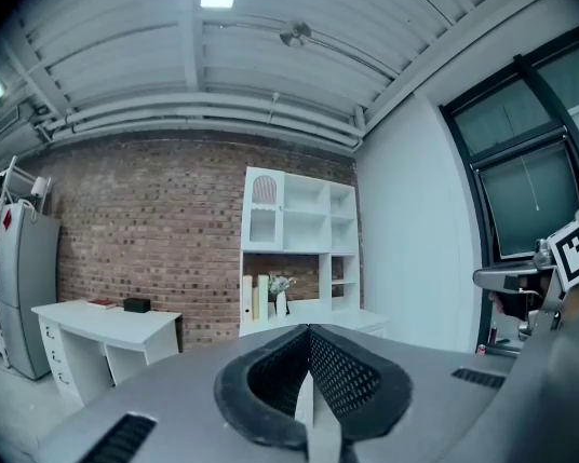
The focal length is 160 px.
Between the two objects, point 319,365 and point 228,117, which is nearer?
point 319,365

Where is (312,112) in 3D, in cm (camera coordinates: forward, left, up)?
(136.6, -19.4, 112.9)

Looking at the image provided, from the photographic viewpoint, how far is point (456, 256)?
0.77m

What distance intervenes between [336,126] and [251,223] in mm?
1272

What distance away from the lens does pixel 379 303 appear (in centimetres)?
142.8

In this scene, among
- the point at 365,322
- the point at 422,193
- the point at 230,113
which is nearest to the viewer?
the point at 365,322

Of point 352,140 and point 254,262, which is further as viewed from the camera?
point 352,140

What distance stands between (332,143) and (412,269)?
1.57 metres

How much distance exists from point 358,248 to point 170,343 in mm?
1692

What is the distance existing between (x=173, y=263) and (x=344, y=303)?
5.114 ft

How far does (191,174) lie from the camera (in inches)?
55.82

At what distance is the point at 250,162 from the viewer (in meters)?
1.60

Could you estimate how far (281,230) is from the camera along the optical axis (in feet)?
3.98

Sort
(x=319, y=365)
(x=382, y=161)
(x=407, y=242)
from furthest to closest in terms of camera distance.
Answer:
(x=382, y=161), (x=407, y=242), (x=319, y=365)

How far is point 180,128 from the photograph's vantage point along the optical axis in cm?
146.2

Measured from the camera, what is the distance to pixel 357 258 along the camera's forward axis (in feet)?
4.49

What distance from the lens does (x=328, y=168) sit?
185.0cm

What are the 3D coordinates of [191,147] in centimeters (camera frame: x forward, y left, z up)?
(146.3, 99.0, 85.1)

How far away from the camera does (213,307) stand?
4.116ft

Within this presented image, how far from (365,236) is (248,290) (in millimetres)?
1381

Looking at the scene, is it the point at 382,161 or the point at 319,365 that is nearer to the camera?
the point at 319,365

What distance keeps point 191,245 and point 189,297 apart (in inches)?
17.15

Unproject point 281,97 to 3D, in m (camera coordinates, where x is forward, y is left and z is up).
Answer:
(1.553, 0.121, 1.478)
